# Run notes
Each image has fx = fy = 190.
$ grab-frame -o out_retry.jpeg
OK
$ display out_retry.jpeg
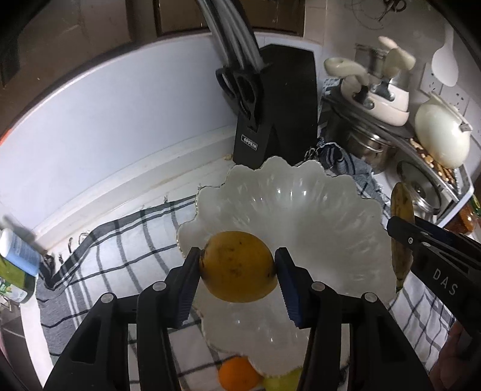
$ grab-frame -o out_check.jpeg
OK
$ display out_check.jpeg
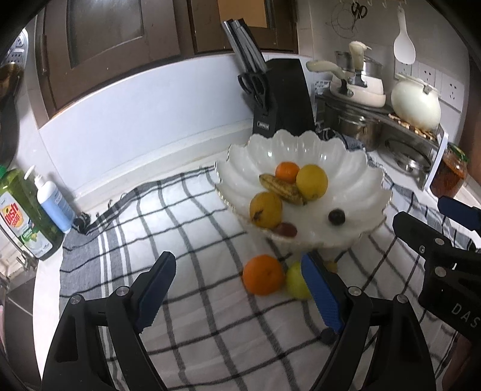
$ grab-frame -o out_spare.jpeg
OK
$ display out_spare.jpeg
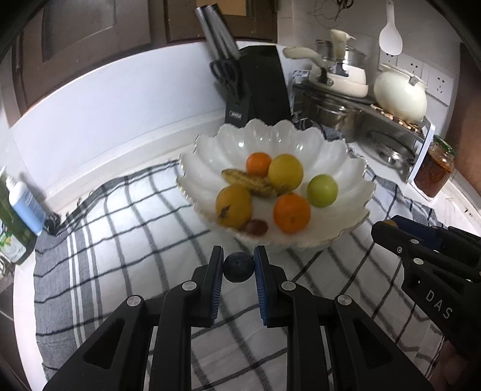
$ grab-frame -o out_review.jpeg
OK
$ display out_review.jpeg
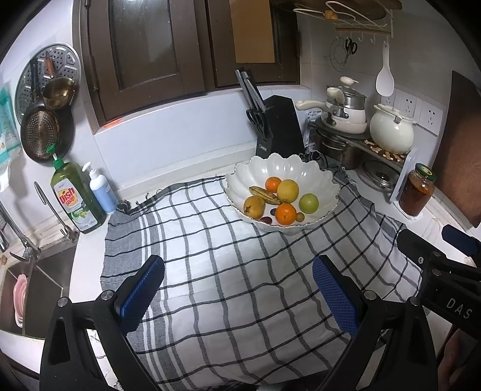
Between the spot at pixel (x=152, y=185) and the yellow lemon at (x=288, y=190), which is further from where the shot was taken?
spot at pixel (x=152, y=185)

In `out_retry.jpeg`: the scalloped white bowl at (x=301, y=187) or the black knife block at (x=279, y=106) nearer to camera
black knife block

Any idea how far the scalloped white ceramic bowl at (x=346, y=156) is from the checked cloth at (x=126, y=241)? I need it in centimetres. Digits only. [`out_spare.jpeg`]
38.4

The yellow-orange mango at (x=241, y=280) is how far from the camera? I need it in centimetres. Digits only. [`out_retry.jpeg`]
9.1

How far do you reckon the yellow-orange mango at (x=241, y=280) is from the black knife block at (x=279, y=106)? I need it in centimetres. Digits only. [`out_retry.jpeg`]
22.5

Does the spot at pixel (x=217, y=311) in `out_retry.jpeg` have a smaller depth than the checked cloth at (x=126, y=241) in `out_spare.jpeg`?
yes

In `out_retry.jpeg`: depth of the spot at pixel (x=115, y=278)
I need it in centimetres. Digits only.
22.6

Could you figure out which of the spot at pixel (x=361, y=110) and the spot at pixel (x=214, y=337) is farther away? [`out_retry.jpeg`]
spot at pixel (x=361, y=110)

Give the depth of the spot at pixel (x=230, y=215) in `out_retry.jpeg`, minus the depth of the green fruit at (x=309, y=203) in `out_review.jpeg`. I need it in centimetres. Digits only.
-15.2

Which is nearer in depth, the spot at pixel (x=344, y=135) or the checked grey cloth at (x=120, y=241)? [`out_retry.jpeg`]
checked grey cloth at (x=120, y=241)

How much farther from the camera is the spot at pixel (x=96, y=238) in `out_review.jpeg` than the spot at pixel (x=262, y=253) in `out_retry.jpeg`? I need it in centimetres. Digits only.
33.3

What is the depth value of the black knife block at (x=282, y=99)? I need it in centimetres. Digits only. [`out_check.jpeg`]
34.2

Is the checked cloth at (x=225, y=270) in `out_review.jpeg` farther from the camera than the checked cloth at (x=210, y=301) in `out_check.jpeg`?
yes

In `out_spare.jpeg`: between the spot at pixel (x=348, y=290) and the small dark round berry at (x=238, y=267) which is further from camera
spot at pixel (x=348, y=290)

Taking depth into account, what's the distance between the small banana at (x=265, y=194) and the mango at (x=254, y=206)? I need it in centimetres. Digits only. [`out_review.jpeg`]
6.6

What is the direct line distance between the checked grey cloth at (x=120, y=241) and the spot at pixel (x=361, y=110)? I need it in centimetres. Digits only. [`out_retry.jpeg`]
51.4

